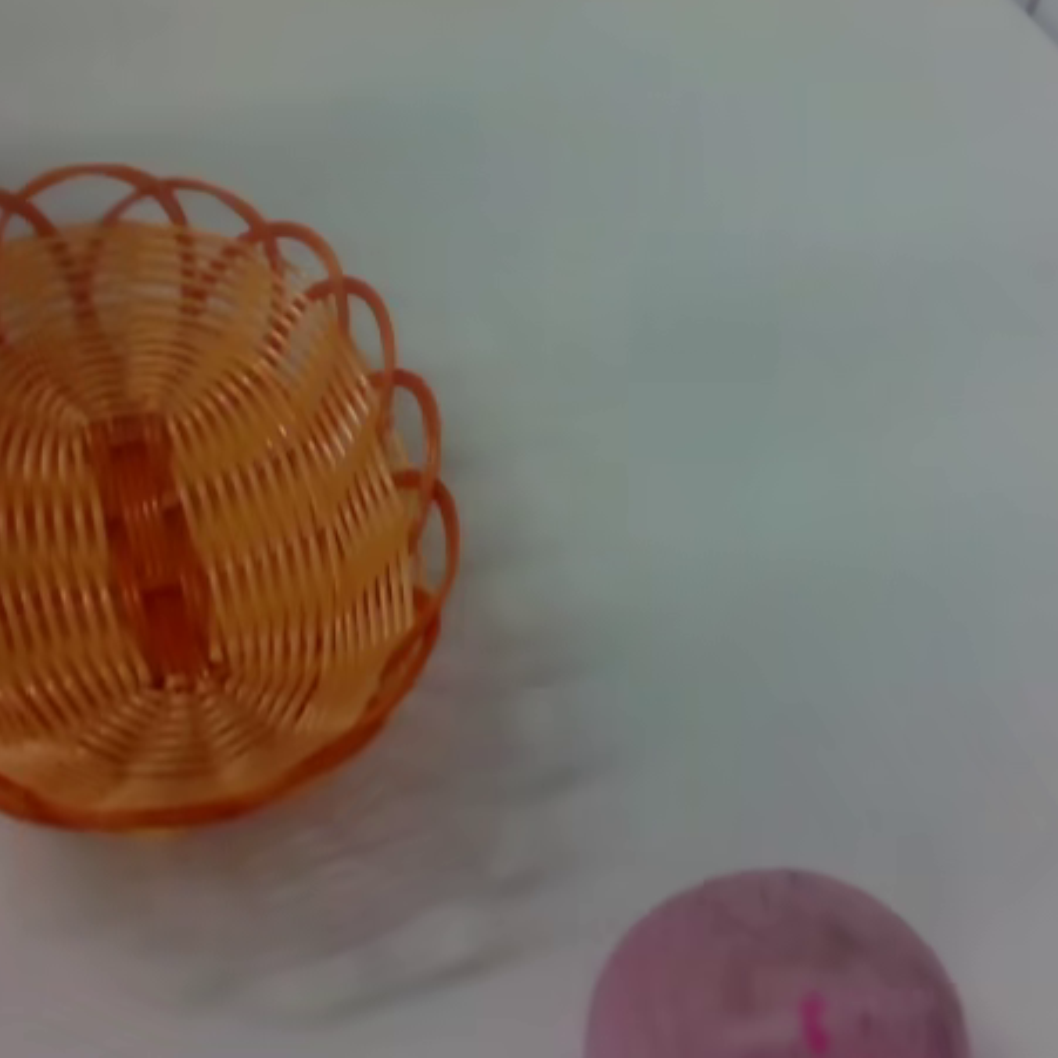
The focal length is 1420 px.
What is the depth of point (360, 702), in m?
0.276
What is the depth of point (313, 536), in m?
0.321
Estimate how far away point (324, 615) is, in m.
0.310
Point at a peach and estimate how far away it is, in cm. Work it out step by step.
Location: (777, 974)
Edge pixels: (606, 962), (939, 962)
Size in the image = 939 - 606 = 333 px
Real size ≈ 5.8 cm
Distance = focal length · real size / size in the image = 1420 · 5.8 / 333 = 24.7 cm
